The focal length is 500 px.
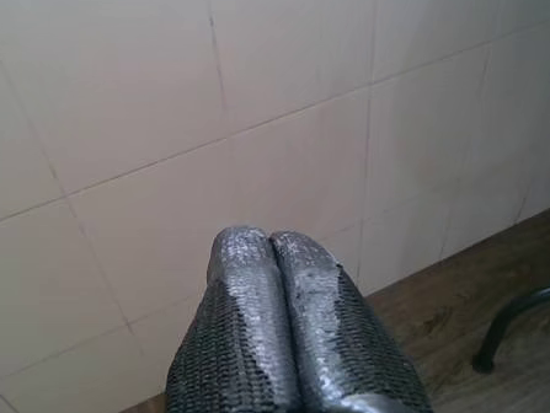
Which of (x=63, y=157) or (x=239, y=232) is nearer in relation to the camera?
(x=239, y=232)

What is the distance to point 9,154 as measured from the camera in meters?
0.45

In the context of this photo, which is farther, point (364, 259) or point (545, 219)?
point (545, 219)

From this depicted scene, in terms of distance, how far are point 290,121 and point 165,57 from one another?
0.601 feet

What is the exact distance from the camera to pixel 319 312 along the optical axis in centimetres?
6.5

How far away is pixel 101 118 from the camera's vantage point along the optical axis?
0.48 metres

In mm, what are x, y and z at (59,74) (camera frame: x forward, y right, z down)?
(432, -192, -118)

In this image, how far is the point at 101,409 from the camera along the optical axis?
77.5 cm

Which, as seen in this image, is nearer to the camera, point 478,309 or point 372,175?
point 372,175

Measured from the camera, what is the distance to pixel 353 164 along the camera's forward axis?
0.70 m

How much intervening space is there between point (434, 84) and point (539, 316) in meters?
0.48

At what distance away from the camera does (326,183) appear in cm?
70.2

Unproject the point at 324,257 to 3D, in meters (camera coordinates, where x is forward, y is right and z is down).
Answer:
(0.079, 0.008, 0.008)

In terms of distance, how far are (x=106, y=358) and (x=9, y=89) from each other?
17.00 inches

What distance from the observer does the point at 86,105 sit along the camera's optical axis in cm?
46.2

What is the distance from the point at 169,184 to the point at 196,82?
127 millimetres

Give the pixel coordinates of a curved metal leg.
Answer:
(548, 293)

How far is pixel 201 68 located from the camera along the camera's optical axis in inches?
19.64
